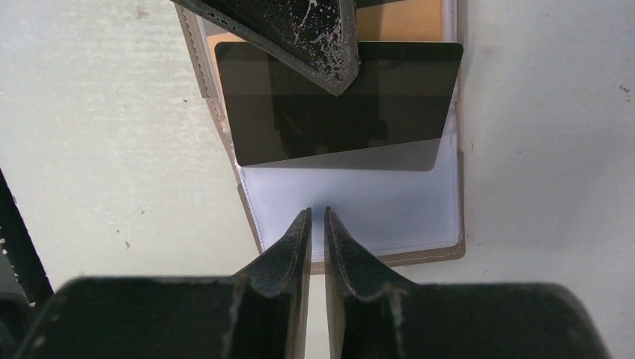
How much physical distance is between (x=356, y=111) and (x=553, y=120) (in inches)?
3.41

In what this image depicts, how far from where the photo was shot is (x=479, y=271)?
173 mm

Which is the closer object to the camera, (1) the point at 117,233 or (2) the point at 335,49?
(2) the point at 335,49

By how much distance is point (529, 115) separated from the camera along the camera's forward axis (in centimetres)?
13.6

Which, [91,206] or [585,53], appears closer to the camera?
[585,53]

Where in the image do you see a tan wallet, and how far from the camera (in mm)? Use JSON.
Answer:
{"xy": [419, 258], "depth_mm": 164}

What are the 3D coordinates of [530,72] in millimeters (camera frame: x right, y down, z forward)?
(85, -43, 129)

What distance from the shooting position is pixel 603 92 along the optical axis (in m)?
0.13

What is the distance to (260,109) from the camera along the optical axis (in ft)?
0.40

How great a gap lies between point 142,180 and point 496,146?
0.548 ft

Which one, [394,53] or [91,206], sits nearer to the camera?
[394,53]

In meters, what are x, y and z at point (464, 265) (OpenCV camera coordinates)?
(0.077, 0.046, 0.171)

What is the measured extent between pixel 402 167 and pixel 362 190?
20 mm

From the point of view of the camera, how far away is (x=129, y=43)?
13.1 centimetres

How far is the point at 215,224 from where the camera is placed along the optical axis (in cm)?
16.8

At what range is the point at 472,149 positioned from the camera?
0.471 feet

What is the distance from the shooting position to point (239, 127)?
0.411 feet

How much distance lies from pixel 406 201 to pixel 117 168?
0.14 metres

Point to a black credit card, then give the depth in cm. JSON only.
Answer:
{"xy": [404, 97], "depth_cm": 12.2}
